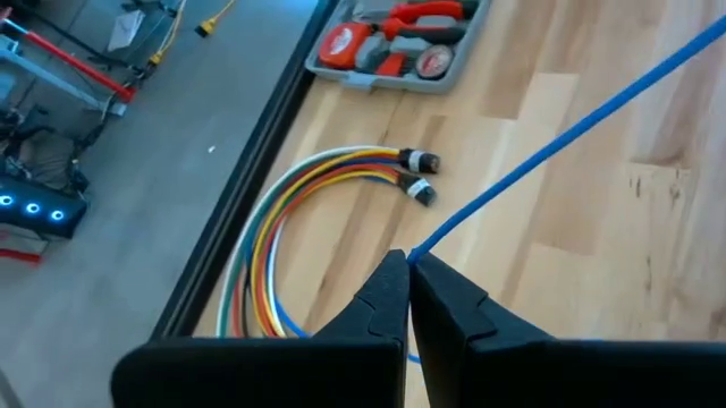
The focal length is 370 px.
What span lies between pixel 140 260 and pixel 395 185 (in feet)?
6.252

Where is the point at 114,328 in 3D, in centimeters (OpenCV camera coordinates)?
(-121.1, 58.0, 174.2)

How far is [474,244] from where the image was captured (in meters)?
0.315

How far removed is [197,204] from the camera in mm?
1799

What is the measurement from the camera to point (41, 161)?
9.037 feet

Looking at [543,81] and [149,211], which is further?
[149,211]

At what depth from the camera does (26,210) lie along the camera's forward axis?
2.032m

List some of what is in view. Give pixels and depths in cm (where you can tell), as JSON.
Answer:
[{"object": "cord", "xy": [547, 151]}, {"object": "open tool case", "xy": [396, 41], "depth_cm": 41.6}]

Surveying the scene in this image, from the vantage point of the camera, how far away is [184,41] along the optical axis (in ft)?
8.248

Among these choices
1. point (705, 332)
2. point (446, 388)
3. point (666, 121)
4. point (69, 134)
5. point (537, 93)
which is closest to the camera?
point (446, 388)

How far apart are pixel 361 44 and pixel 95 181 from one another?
101.76 inches

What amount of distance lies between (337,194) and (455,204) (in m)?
0.131

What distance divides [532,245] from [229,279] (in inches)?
12.50

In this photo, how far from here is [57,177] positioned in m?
2.549

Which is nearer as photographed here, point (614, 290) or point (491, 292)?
point (614, 290)

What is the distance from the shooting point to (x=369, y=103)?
42.7 centimetres

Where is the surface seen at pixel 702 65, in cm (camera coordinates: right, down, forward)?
(26.3, -11.1, 28.3)

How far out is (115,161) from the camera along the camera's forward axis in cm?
233.5
